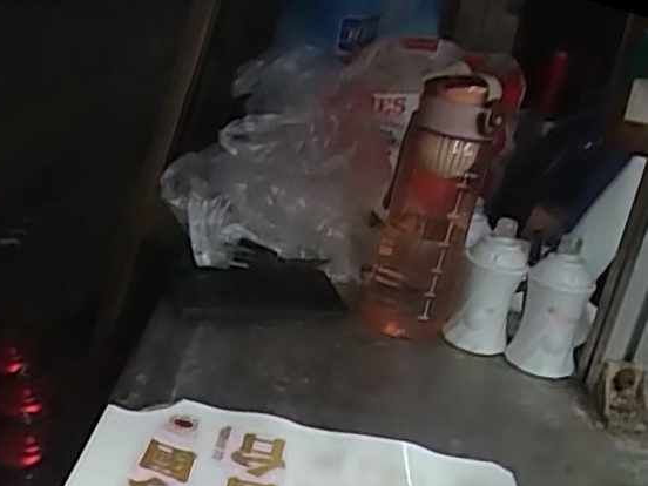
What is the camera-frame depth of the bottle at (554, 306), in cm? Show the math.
Edge pixels: (577, 235), (534, 376)
True size across the view ≈ 13.0 cm
Size in the image = √((577 − 534)² + (376 − 235)²) = 147 px
Focal length ≈ 750 px
Distance = focal length × true size / size in the image = 750 × 13.0 / 147 = 66.3 cm
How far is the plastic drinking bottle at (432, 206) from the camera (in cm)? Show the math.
Edge pixels: (474, 74), (391, 336)
True size across the view ≈ 24.7 cm
Size in the image = √((474 − 391)² + (336 − 74)²) = 275 px
Distance = focal length × true size / size in the image = 750 × 24.7 / 275 = 67.4 cm
